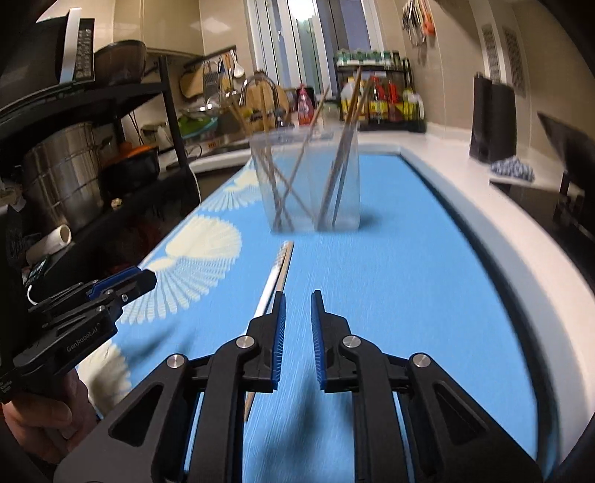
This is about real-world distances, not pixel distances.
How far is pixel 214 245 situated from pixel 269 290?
0.502 ft

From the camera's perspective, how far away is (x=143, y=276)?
0.156 meters

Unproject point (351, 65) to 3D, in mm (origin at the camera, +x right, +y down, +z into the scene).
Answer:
(266, -879, 851)

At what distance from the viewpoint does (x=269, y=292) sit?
0.243m

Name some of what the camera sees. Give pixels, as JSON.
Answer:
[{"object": "black shelf rack", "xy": [116, 100]}]

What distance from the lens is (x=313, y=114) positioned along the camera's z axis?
1079 millimetres

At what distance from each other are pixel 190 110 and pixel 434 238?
4.004ft

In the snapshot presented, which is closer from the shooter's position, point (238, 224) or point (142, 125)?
point (238, 224)

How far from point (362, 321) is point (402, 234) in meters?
0.164

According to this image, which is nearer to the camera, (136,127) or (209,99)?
(136,127)

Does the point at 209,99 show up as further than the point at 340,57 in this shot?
Yes

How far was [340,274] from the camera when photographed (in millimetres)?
259

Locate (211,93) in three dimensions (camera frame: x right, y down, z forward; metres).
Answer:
(-0.531, -0.930, 1.114)

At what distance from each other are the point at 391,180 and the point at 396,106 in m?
0.747

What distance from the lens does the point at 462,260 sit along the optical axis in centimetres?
23.5

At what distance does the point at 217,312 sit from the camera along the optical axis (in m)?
0.231

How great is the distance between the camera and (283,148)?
28.2 centimetres

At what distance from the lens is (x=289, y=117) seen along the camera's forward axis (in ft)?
3.717
